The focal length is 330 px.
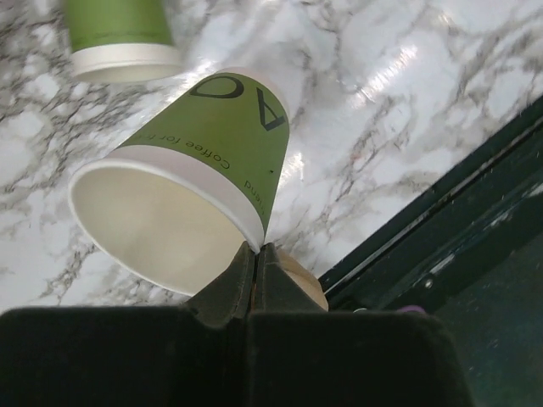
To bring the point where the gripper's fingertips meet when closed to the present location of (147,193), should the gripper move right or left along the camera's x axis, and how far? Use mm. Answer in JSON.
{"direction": "left", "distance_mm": 57}

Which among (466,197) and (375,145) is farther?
(466,197)

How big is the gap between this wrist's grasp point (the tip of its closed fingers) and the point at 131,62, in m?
0.184

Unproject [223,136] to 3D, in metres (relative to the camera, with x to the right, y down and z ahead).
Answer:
(-0.020, -0.028, 0.134)

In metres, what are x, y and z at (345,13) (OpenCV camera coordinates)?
(0.069, -0.187, 0.318)

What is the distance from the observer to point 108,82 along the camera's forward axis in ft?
1.038

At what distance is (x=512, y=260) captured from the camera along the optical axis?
0.442 m

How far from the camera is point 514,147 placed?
387mm

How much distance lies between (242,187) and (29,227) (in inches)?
13.88

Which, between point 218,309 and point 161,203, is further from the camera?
point 161,203

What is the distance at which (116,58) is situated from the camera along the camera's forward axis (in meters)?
0.238

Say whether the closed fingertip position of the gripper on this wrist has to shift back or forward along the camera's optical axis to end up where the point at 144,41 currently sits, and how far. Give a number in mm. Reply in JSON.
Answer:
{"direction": "forward", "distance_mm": 95}

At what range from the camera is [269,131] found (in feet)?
0.524

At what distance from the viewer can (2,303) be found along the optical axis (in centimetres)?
39.4

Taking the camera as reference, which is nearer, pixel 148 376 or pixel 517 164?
pixel 148 376

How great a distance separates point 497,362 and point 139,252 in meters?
0.582

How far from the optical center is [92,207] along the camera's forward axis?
144mm

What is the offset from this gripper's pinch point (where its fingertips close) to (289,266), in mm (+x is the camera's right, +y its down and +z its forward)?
(23, 43, 196)

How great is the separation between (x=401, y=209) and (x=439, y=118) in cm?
11.2

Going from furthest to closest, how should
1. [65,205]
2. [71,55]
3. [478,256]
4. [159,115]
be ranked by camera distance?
[478,256] > [65,205] > [71,55] > [159,115]

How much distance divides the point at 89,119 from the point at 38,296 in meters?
0.229

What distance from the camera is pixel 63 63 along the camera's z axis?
30.9cm

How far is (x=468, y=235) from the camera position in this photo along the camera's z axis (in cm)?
42.2

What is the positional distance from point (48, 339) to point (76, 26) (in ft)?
0.916

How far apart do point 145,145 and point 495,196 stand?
16.89 inches

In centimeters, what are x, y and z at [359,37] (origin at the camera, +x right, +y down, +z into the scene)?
(8.5, -16.8, 32.6)

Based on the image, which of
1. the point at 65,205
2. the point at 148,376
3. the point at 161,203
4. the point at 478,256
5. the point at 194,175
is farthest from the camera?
the point at 478,256
